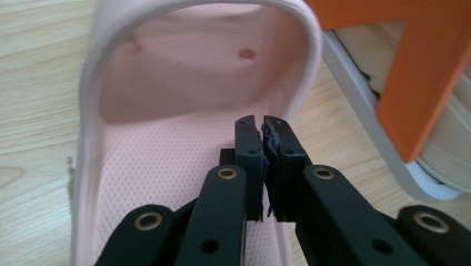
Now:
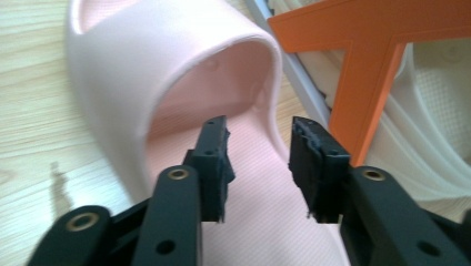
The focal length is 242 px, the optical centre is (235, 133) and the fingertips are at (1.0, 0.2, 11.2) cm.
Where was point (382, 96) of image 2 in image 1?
[456, 75]
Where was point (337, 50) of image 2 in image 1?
[391, 21]
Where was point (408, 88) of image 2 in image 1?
out of view
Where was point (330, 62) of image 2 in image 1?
[379, 37]
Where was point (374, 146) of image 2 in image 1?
[436, 135]
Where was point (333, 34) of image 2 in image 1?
[389, 2]
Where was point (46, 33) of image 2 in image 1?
[54, 11]
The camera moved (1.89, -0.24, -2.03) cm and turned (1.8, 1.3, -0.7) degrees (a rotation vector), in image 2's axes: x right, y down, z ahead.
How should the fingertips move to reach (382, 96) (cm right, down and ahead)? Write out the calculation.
Same point in image 1: (456, 75)
Lens distortion: small
With the camera's turn undone = (456, 75) rotated by (-1.8, -1.3, 0.7) degrees = (445, 87)
Shift in x = 445 - 382 = 63 px
Pixels from centre = 445 - 235 = 210 px
Depth = (focal length * move right - pixels from centre * move ahead) / shift = (242 * 1.89 - 210 * (-2.03)) / 63 = (457.38 - (-426.3)) / 63 = 883.68 / 63 = 14.0 cm
Right of the camera = (x - centre x) * depth / focal length = (382 - 235) * 14.0 / 242 = 8.5 cm
Down from the camera = (y - centre y) * depth / focal length = (96 - 133) * 14.0 / 242 = -2.1 cm
Offset = (right, down, depth) - fingertips = (8.5, -2.1, 14.0) - (1.0, 0.2, 11.2) = (7.5, -2.3, 2.8) cm
Between the fingers? no
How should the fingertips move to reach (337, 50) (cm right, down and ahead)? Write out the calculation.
Same point in image 1: (391, 21)
Lens distortion: small
With the camera's turn undone = (391, 21) rotated by (-1.8, -1.3, 0.7) degrees = (383, 33)
Shift in x = 383 - 337 = 46 px
Pixels from centre = 383 - 235 = 148 px
Depth = (focal length * move right - pixels from centre * move ahead) / shift = (242 * 1.89 - 148 * (-2.03)) / 46 = (457.38 - (-300.44)) / 46 = 757.82 / 46 = 16.5 cm
Right of the camera = (x - centre x) * depth / focal length = (337 - 235) * 16.5 / 242 = 7.0 cm
Down from the camera = (y - centre y) * depth / focal length = (50 - 133) * 16.5 / 242 = -5.7 cm
Offset = (right, down, depth) - fingertips = (7.0, -5.7, 16.5) - (1.0, 0.2, 11.2) = (6.0, -5.9, 5.3) cm
Between the fingers? no
